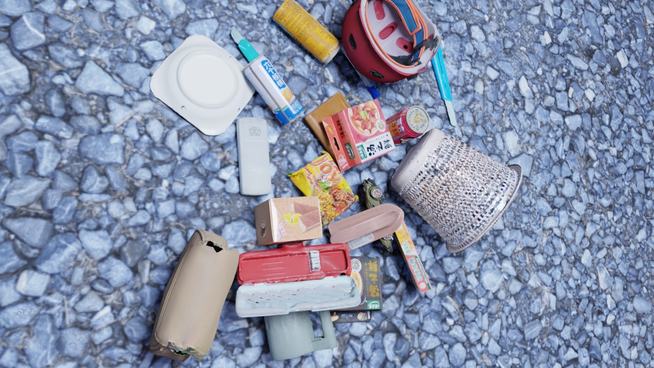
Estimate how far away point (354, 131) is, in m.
0.924
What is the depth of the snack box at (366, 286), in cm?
91.2
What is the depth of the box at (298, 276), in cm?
79.7
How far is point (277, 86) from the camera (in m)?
0.879
